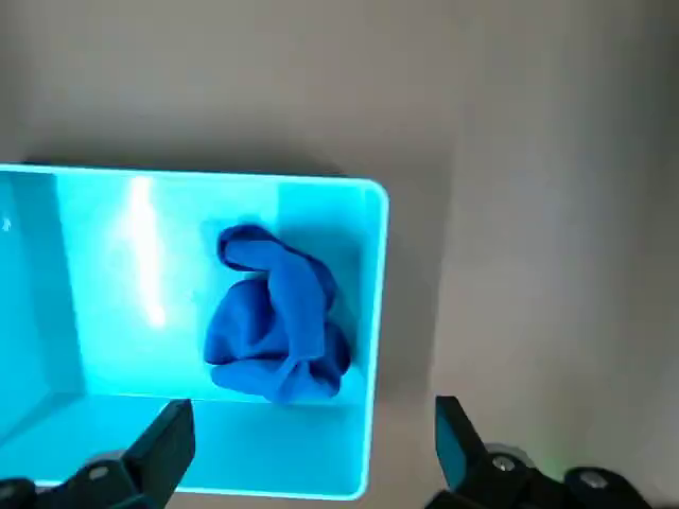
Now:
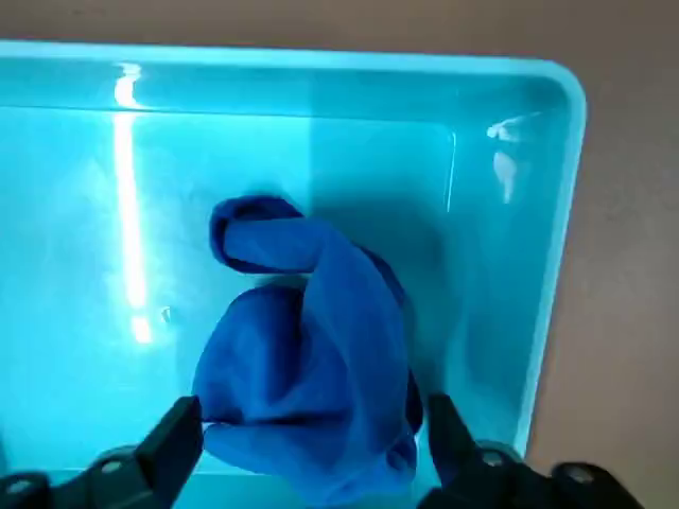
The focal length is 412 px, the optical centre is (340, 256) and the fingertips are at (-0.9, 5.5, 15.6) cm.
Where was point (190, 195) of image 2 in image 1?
[203, 224]
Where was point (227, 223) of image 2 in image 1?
[227, 242]
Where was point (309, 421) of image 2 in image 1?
[272, 357]
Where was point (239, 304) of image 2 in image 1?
[233, 290]
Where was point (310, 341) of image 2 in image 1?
[274, 310]
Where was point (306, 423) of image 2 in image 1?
[270, 358]
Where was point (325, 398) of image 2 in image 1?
[280, 342]
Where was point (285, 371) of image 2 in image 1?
[260, 327]
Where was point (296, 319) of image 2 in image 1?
[267, 297]
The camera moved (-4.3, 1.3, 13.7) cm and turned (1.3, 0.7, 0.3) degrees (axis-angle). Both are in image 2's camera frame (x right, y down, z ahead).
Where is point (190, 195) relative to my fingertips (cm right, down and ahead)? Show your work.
Same point in image 1: (203, 224)
Lens distortion: small
Corrected for the turn = (203, 224) rotated by (-1.3, -0.7, -0.3) degrees = (197, 234)
Shift in y = 234 − 195 = 39 px
Pixels from centre = 234 − 256 = -22 px
Depth = (focal length × move down − pixels from centre × move ahead) ÷ shift = (412 × 1.3 − (-22) × 13.7) ÷ 39 = (535.6 − (-301.4)) ÷ 39 = 837 ÷ 39 = 21.5 cm
Right of the camera = (x − centre x) × depth ÷ focal length = (190 − 340) × 21.5 ÷ 412 = -7.8 cm
Down from the camera = (y − centre y) × depth ÷ focal length = (195 − 256) × 21.5 ÷ 412 = -3.2 cm
Offset = (right, down, depth) − fingertips = (-7.8, -3.2, 21.5) − (-0.9, 5.5, 15.6) = (-6.9, -8.7, 5.9) cm
Between the fingers? no
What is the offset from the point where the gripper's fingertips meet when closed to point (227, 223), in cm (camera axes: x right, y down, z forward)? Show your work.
Same point in image 1: (227, 242)
Lens distortion: small
Corrected for the turn = (227, 242) rotated by (-1.3, -0.7, -0.3) degrees = (222, 252)
Shift in y = 252 − 223 = 29 px
Pixels from centre = 252 − 256 = -4 px
Depth = (focal length × move down − pixels from centre × move ahead) ÷ shift = (412 × 1.3 − (-4) × 13.7) ÷ 29 = (535.6 − (-54.8)) ÷ 29 = 590.4 ÷ 29 = 20.4 cm
Right of the camera = (x − centre x) × depth ÷ focal length = (227 − 340) × 20.4 ÷ 412 = -5.6 cm
Down from the camera = (y − centre y) × depth ÷ focal length = (223 − 256) × 20.4 ÷ 412 = -1.6 cm
Offset = (right, down, depth) − fingertips = (-5.6, -1.6, 20.4) − (-0.9, 5.5, 15.6) = (-4.7, -7.1, 4.8) cm
Between the fingers? no
